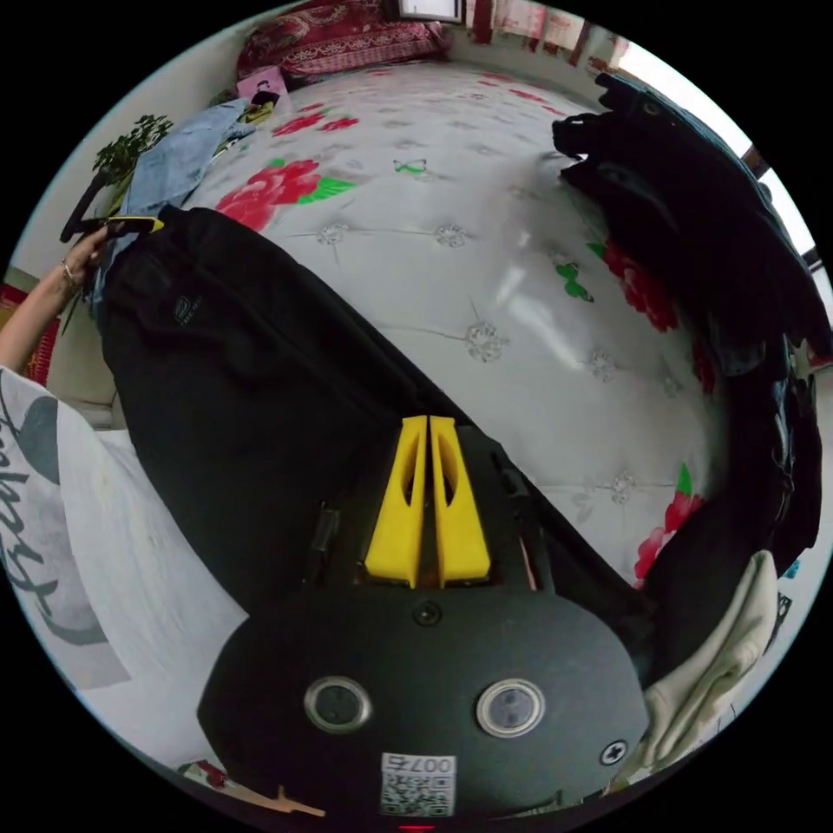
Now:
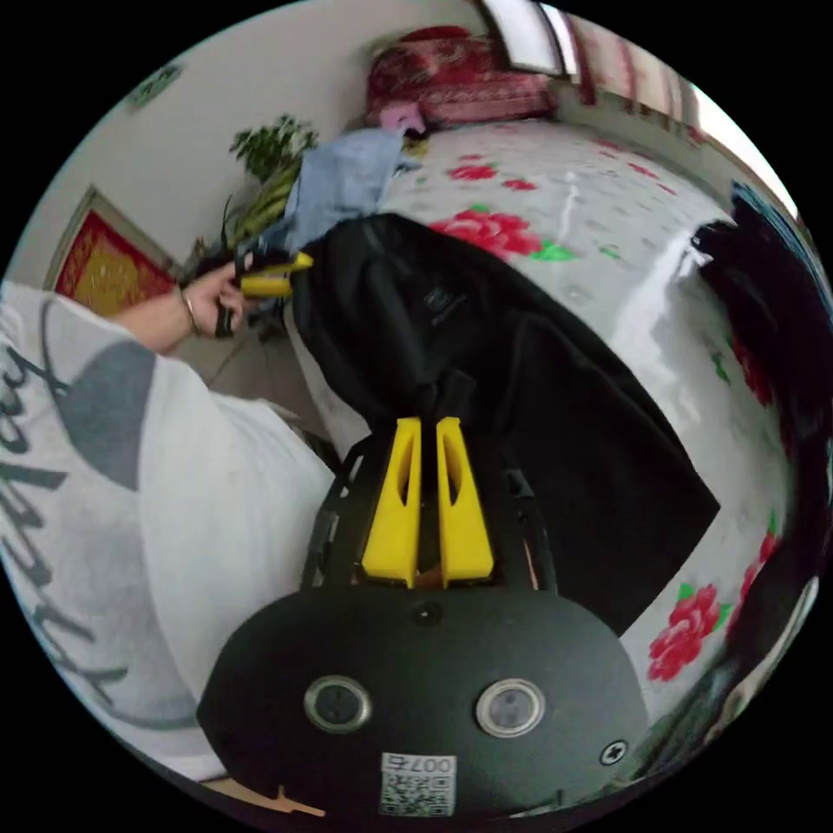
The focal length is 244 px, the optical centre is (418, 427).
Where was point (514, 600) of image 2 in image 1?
on the gripper
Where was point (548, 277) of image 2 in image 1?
[313, 220]
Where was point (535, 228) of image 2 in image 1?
[323, 166]
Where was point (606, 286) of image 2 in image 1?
[385, 209]
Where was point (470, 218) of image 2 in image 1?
[261, 178]
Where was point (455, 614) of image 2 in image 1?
on the gripper
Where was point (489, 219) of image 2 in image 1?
[279, 172]
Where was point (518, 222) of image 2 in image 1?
[308, 166]
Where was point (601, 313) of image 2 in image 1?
[363, 246]
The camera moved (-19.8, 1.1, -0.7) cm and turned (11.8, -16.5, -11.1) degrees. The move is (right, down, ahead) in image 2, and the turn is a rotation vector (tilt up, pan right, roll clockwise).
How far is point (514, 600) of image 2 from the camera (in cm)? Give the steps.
In image 1: it moves with the camera, so can't triangulate
Estimated depth ≈ 4.4 cm
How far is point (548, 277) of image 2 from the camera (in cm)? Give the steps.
In image 1: (313, 220)
Lens distortion: too large to triangulate
Estimated depth ≈ 27.8 cm
